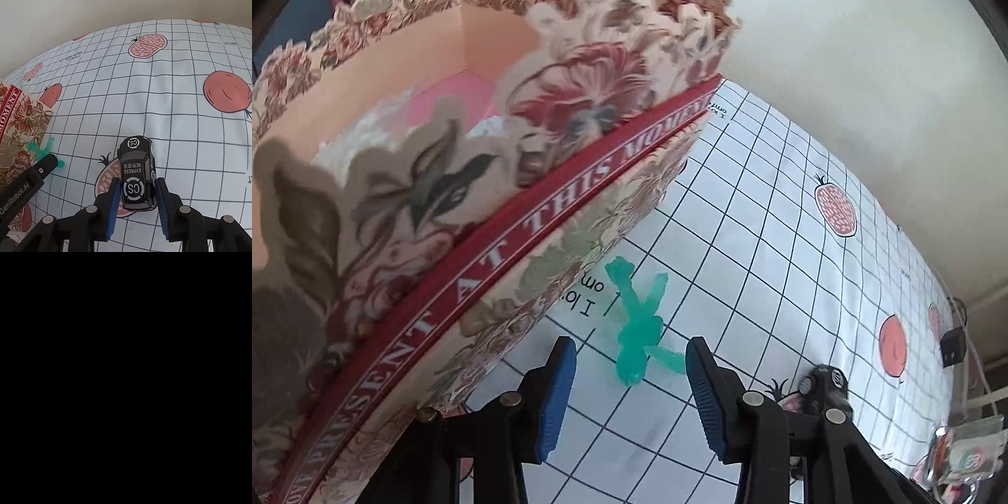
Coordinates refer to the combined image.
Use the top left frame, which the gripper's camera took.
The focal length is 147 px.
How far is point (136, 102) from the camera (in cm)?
17.3
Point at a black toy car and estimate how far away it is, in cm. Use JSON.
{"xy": [137, 175], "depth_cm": 11.1}
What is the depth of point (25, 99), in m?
0.15
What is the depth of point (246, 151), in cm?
12.2
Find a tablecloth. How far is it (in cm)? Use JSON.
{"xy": [181, 94], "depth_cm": 16.0}
